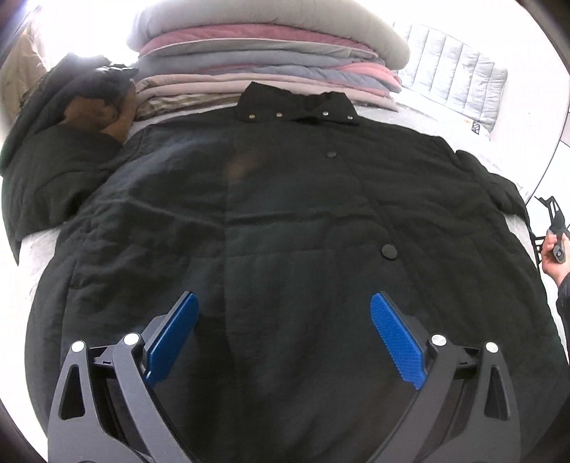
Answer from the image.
In the comparison between the point at 411,240 and the point at 449,172, the closer to the camera is the point at 411,240.
In this image, the depth of the point at 207,377 is roughly 97 mm.
Measured point to point, the point at 127,204 and the point at 229,239 are 89 mm apart.
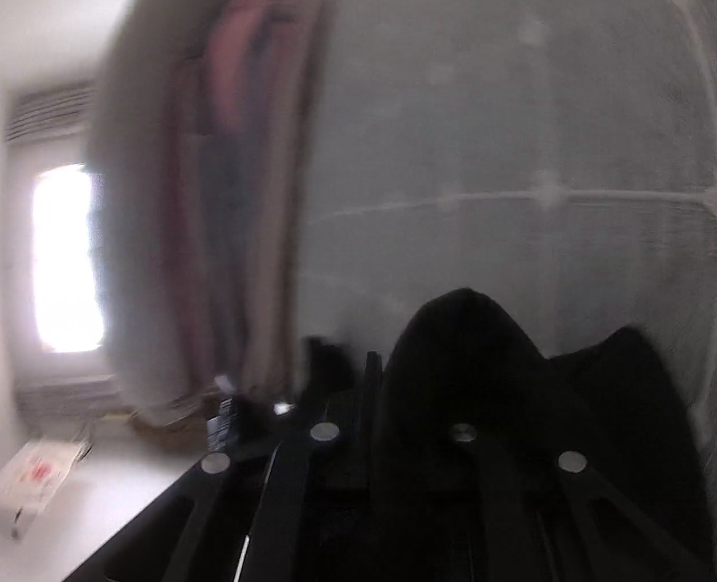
In the comparison between the point at 310,16 and the point at 224,466, the closer to the camera is the point at 224,466.
In this image, the depth of the point at 145,160 is roughly 438 mm.
Measured point to point, the point at 310,16 and the point at 224,466 are 513 mm apart.
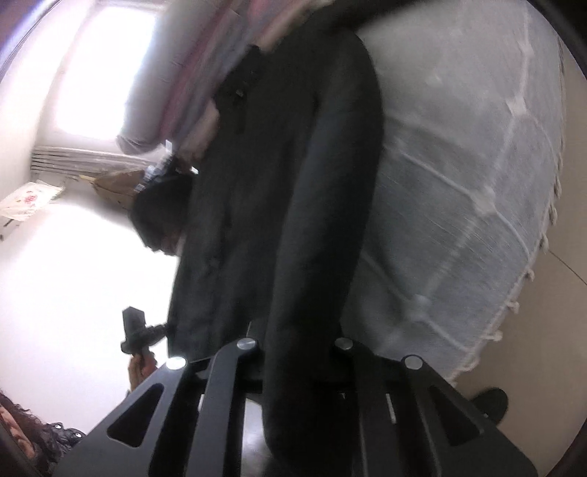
In the comparison between the point at 382,78 and the point at 465,260, the closer to the camera is the point at 465,260.
In this image, the depth of the point at 429,113 is roughly 110 mm.
Measured point to point, the point at 465,260 and the point at 441,310 are 31 mm apart.
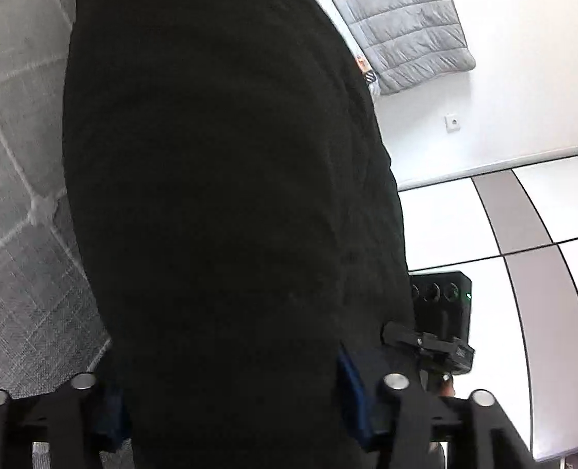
In the comparison between the point at 379,18 and the point at 465,136, the closer to the camera is the point at 379,18.
In this image, the depth of the point at 487,89 is roughly 1415 mm.
Measured point to point, the point at 464,10 and the point at 444,28 are 198 mm apart.
